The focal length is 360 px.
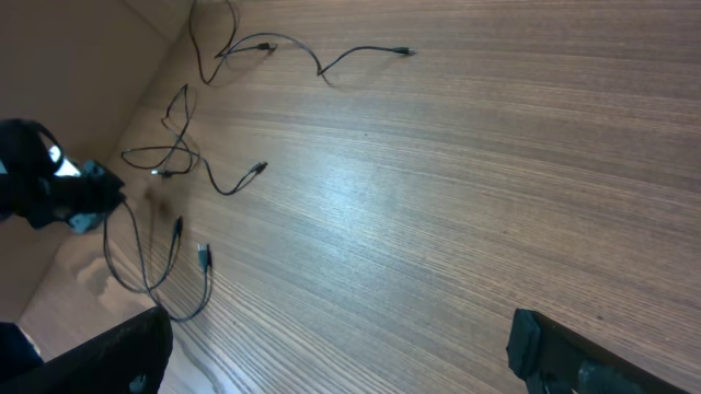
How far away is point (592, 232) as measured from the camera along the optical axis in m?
0.338

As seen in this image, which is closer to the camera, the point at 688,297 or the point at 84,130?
the point at 688,297

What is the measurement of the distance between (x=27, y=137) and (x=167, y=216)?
22.2 centimetres

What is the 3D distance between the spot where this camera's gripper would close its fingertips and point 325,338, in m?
0.350

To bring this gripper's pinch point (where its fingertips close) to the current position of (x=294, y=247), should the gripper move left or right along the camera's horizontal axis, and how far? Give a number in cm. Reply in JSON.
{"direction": "left", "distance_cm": 7.1}

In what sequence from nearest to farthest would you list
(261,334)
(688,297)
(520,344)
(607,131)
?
(520,344)
(688,297)
(607,131)
(261,334)

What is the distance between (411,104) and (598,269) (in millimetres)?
285

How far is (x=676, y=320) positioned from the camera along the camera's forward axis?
0.292 m

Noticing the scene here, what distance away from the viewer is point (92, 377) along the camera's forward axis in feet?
0.213

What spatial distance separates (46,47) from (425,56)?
0.678m

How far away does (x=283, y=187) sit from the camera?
0.523 meters

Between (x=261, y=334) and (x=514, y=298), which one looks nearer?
(x=514, y=298)

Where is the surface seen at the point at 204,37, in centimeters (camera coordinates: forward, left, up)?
(76.3, 30.8, 34.3)

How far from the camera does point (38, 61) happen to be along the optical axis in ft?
2.097

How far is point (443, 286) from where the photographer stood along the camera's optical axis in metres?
0.381

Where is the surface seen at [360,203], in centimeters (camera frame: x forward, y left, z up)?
(45.8, -1.8, -0.9)

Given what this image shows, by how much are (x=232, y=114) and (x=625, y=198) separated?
0.575 m

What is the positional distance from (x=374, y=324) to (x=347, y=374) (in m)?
0.062

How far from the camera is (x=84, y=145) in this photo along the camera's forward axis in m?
0.728

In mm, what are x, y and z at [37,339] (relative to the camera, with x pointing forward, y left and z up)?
(662, 581, -270)

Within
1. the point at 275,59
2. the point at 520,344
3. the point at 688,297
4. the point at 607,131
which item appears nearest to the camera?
the point at 520,344

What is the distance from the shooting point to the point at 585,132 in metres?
0.370

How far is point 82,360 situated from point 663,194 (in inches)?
16.88

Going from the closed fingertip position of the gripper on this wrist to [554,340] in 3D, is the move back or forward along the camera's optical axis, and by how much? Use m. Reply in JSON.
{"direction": "back", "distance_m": 0.018}

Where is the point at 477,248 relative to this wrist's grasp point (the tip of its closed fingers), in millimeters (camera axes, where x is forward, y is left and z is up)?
(284, -139, -21)

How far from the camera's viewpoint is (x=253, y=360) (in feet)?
1.472

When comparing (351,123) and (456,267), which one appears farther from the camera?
(351,123)
